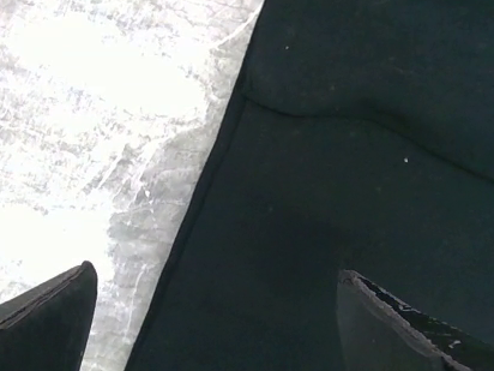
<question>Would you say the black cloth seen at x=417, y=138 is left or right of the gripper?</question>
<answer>right</answer>
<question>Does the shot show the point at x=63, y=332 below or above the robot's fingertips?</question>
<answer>below</answer>
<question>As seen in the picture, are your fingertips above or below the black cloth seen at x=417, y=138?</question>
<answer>below</answer>
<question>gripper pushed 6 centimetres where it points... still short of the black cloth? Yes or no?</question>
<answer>yes</answer>
